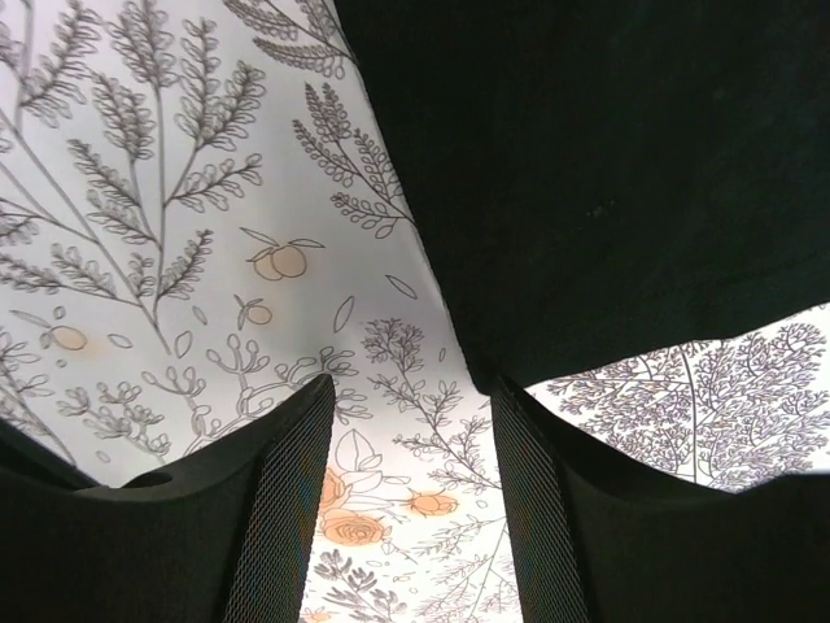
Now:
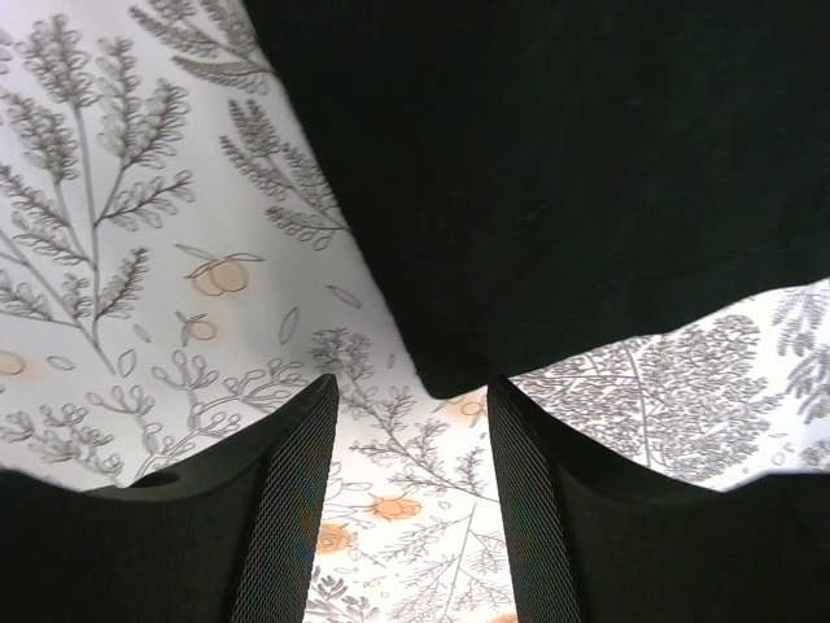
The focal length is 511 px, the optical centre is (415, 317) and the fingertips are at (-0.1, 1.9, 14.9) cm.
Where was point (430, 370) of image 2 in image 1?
[477, 366]
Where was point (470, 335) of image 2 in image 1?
[523, 332]
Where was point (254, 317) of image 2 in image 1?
[310, 304]
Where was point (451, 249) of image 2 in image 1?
[513, 243]
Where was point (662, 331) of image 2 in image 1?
[722, 337]
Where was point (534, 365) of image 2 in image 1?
[586, 366]
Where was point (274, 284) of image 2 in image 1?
[332, 272]
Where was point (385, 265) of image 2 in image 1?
[444, 257]
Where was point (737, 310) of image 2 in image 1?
[804, 319]
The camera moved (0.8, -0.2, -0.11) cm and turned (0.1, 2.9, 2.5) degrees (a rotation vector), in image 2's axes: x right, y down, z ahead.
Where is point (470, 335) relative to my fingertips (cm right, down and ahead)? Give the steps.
Same point in image 1: (523, 332)
Lens distortion: small
Without the rotation = (523, 332) rotated by (-0.1, -2.9, -2.5) degrees = (497, 329)
Shift in x = 497 - 470 = 27 px
Pixels from centre = 497 - 415 = 82 px
Depth = (focal length * move right - pixels from centre * move ahead) / shift = (511 * 0.8 - 82 * (-0.11)) / 27 = (408.8 - (-9.02)) / 27 = 417.82 / 27 = 15.5 cm
Right of the camera = (x - centre x) * depth / focal length = (470 - 415) * 15.5 / 511 = 1.7 cm
Down from the camera = (y - centre y) * depth / focal length = (335 - 317) * 15.5 / 511 = 0.5 cm
Offset = (right, down, depth) - fingertips = (1.7, 0.5, 15.5) - (-0.1, 1.9, 14.9) = (1.8, -1.4, 0.6) cm
Would the fingertips close on that exact spot? maybe
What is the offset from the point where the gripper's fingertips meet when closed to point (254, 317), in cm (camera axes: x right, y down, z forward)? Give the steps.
Same point in image 1: (310, 304)
Lens distortion: small
Without the rotation = (310, 304) rotated by (-0.1, -2.9, -2.5) degrees = (282, 310)
Shift in x = 282 - 254 = 28 px
Pixels from centre = 282 - 415 = -133 px
Depth = (focal length * move right - pixels from centre * move ahead) / shift = (511 * 0.8 - (-133) * (-0.11)) / 28 = (408.8 - 14.63) / 28 = 394.17 / 28 = 14.1 cm
Right of the camera = (x - centre x) * depth / focal length = (254 - 415) * 14.1 / 511 = -4.4 cm
Down from the camera = (y - centre y) * depth / focal length = (317 - 317) * 14.1 / 511 = 0.0 cm
Offset = (right, down, depth) - fingertips = (-4.4, 0.0, 14.1) - (-0.1, 1.9, 14.9) = (-4.3, -1.9, -0.8) cm
Would the fingertips close on that exact spot? no
